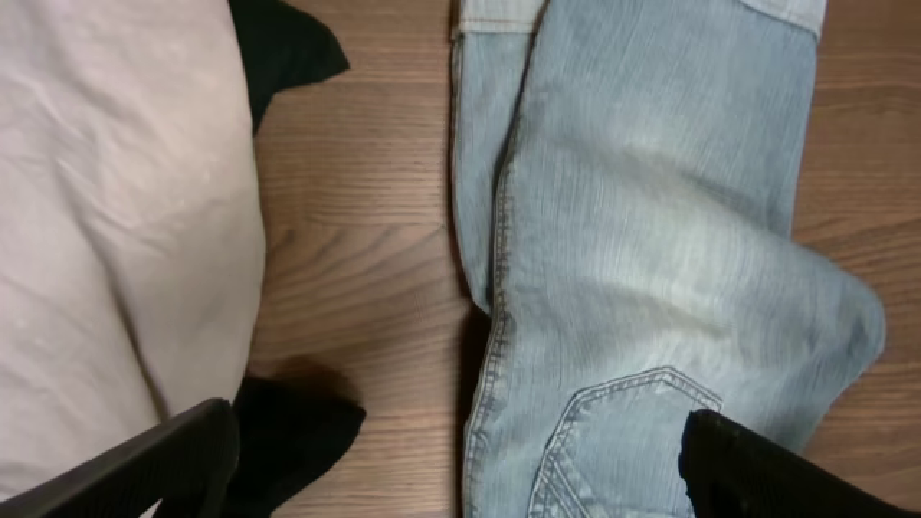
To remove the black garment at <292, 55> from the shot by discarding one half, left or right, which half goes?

left

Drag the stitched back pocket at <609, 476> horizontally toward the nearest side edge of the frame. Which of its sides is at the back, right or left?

left

